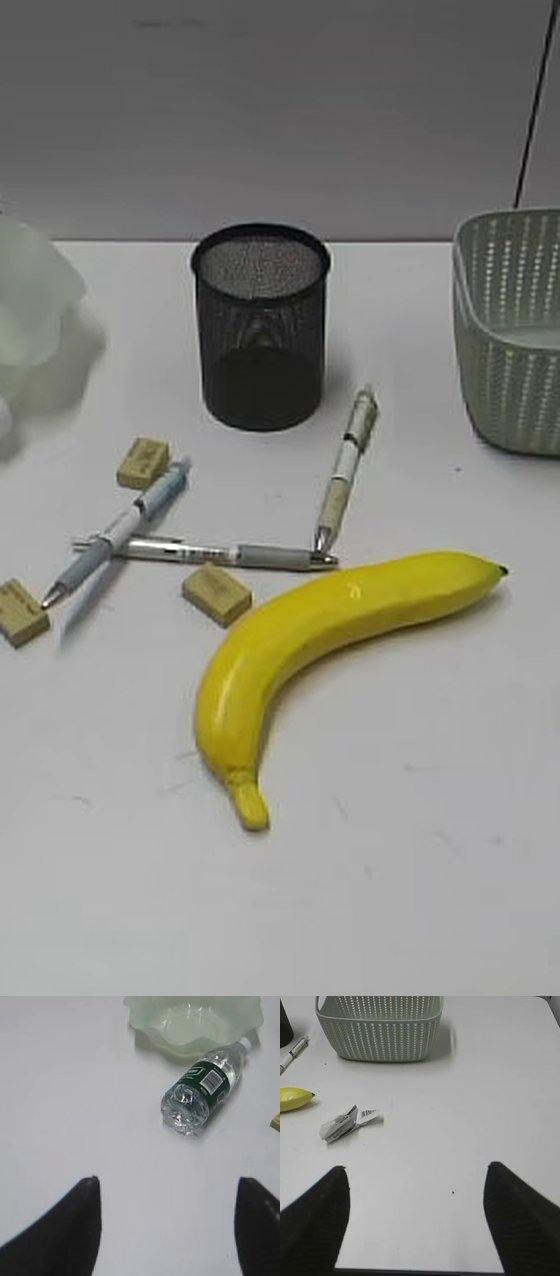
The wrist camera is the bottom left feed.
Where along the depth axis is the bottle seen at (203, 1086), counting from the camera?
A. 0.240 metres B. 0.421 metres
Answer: B. 0.421 metres
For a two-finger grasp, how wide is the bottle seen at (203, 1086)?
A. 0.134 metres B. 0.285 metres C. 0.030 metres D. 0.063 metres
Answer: D. 0.063 metres
